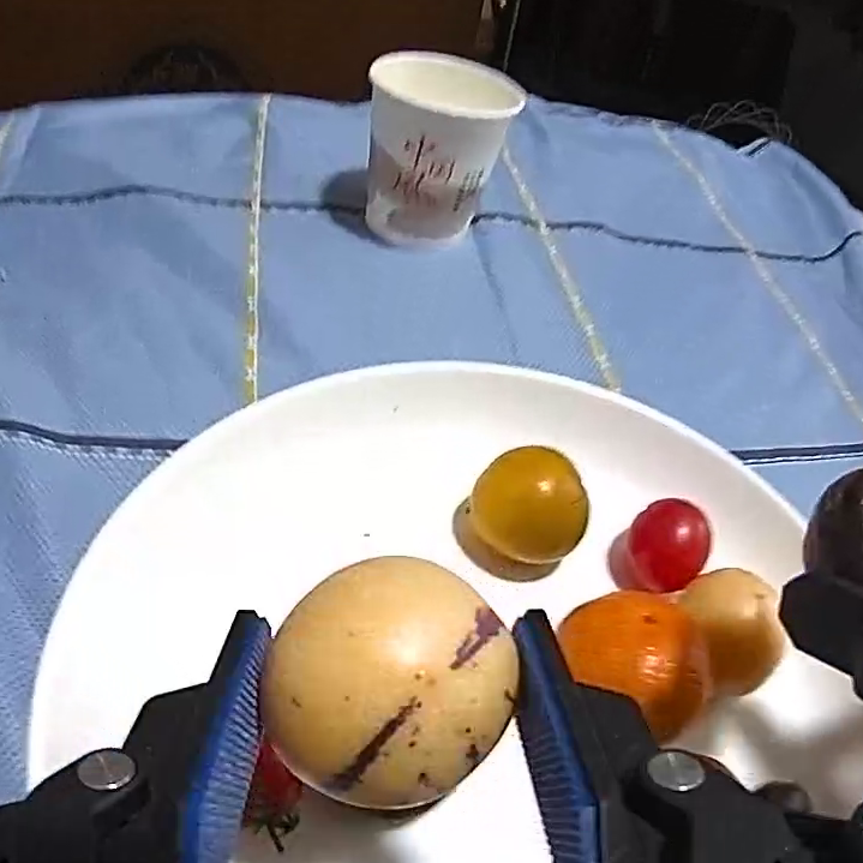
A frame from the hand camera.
> If the orange fruit located at (x=628, y=642) is going to bump into the pale round fruit located at (x=388, y=685) by moving sideways, it has to move which way in the picture, right or left?
left
> Suppose the lens faces south horizontally: is the orange fruit located at (x=628, y=642) more to the west or east of the image centre?
west
> If this image were shown on a transparent display and viewed from its back, is the pale round fruit located at (x=388, y=685) to the left or right of the red tomato located at (x=669, y=545)?
right
